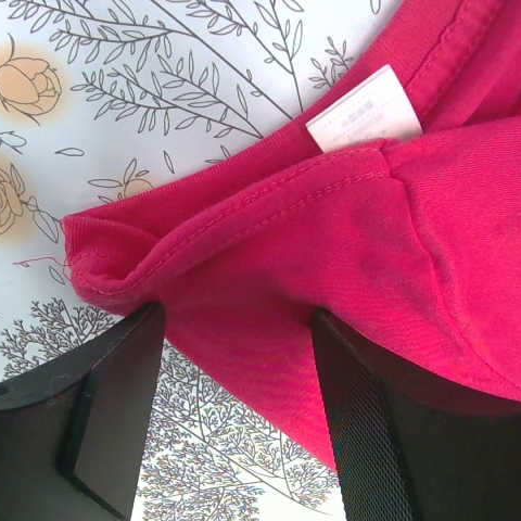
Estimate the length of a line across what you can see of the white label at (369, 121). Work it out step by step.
Actual size ~ 2.6 cm
Edge pixels: (326, 151), (407, 97)
Size in the image = sqrt((407 - 326)**2 + (151 - 97)**2) = 97 px
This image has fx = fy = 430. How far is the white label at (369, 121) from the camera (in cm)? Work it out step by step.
Depth = focal length * actual size / size in the image = 430 * 2.6 / 97 = 11.5 cm
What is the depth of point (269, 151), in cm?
12.8
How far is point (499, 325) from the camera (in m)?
0.15
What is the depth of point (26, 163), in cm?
13.2
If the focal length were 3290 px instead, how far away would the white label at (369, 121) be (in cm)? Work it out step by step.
Depth = focal length * actual size / size in the image = 3290 * 2.6 / 97 = 88.2 cm
